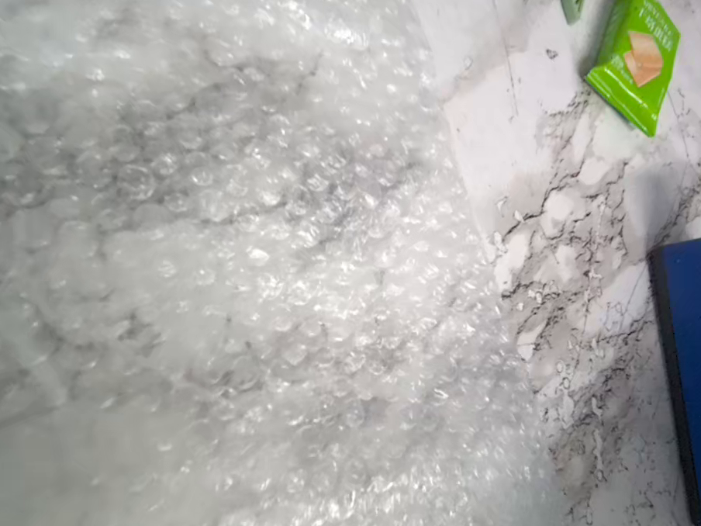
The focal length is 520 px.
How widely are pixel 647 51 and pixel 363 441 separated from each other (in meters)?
0.253

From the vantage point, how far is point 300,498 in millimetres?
157

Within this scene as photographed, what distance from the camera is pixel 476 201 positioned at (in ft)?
0.727

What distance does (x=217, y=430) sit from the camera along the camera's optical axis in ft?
0.484

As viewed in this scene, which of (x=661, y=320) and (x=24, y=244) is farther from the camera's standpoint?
(x=661, y=320)

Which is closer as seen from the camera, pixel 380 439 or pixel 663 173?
pixel 380 439

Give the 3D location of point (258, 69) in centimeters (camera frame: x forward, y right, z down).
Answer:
(17.5, -2.9, -5.7)

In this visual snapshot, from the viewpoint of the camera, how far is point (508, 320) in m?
0.220

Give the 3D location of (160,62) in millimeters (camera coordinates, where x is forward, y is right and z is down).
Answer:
(158, -55, -53)

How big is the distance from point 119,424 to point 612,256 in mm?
244

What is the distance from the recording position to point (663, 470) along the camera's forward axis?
0.267m

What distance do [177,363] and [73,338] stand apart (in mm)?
27

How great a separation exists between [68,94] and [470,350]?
156mm

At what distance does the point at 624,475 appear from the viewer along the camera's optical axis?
24.8 centimetres

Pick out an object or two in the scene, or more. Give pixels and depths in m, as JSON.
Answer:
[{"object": "bubble wrap", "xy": [208, 243], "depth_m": 0.156}]

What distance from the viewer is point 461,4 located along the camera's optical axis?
0.774 feet

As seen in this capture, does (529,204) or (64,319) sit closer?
(64,319)

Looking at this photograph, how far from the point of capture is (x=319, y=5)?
193 millimetres
